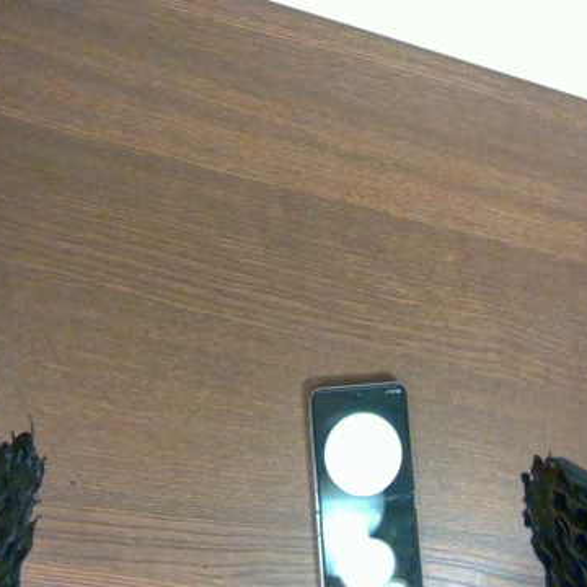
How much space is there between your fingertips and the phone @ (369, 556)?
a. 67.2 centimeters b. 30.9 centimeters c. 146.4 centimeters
b
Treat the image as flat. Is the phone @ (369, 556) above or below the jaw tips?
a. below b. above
a
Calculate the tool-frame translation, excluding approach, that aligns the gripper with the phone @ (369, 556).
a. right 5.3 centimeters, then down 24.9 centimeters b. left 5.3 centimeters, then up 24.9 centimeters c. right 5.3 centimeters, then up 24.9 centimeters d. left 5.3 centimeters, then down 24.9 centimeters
a
